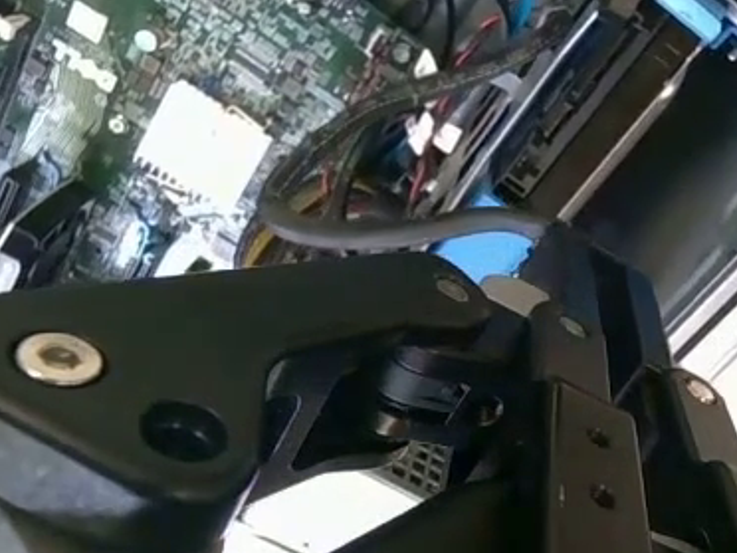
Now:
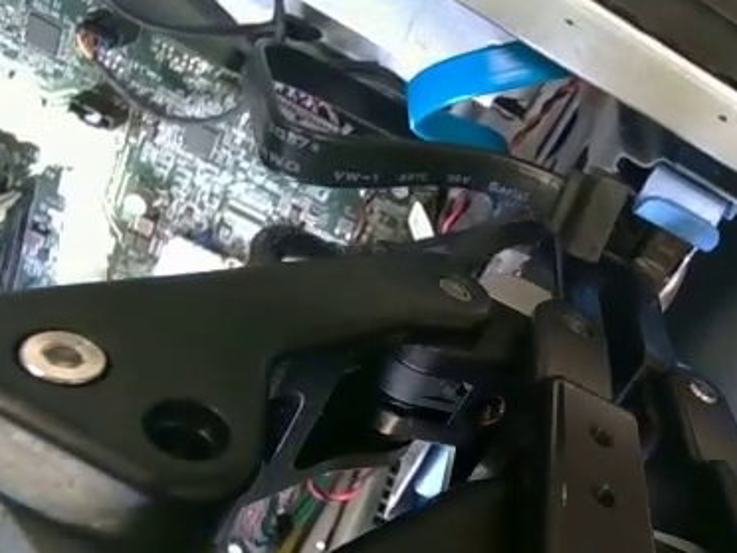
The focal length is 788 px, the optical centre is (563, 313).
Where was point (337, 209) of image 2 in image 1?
[340, 66]
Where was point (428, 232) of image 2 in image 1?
[435, 77]
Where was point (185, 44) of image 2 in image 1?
out of view
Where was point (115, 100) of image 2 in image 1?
out of view
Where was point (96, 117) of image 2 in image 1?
out of view
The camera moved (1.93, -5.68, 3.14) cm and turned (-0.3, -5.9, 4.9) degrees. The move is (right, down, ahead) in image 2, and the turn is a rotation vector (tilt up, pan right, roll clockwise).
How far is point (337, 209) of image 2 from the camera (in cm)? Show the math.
Match in image 1: (340, 66)
Lens distortion: small
Without the rotation = (340, 66) rotated by (0.3, 5.9, -4.9) degrees = (405, 84)
Parallax in y = 84 − 209 = -125 px
Pixels from centre = 84 − 313 = -229 px
Depth = (focal length × move down − pixels from centre × move ahead) ÷ parallax = (788 × (-5.68) − (-229) × 3.14) ÷ (-125) = (-4475.84 − (-719.06)) ÷ (-125) = -3756.78 ÷ (-125) = 30.1 cm
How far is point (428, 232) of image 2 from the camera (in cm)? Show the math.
Match in image 1: (435, 77)
Lens distortion: small
Without the rotation = (435, 77) rotated by (0.3, 5.9, -4.9) degrees = (497, 84)
Parallax in y = 84 − 232 = -148 px
Pixels from centre = 84 − 313 = -229 px
Depth = (focal length × move down − pixels from centre × move ahead) ÷ parallax = (788 × (-5.68) − (-229) × 3.14) ÷ (-148) = (-4475.84 − (-719.06)) ÷ (-148) = -3756.78 ÷ (-148) = 25.4 cm
